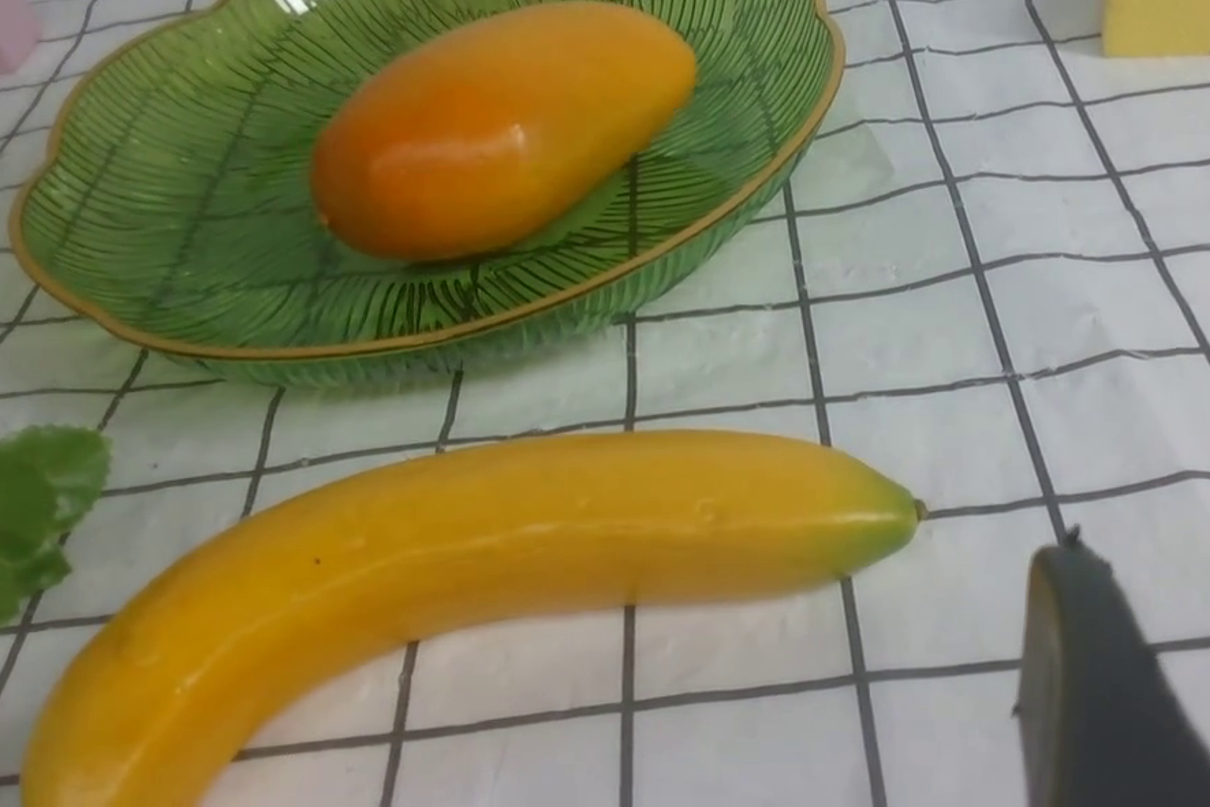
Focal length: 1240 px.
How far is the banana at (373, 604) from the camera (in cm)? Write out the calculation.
Real size ≈ 16.1 cm
Edge pixels: (36, 724), (824, 446)
Apparent size = √((824 − 36)² + (724 − 446)²) = 836 px
Distance = focal length × real size ÷ apparent size = 1240 × 16.1 ÷ 836 = 23.9 cm
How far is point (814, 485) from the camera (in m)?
0.260
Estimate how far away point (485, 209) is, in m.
0.343
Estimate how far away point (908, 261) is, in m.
0.348
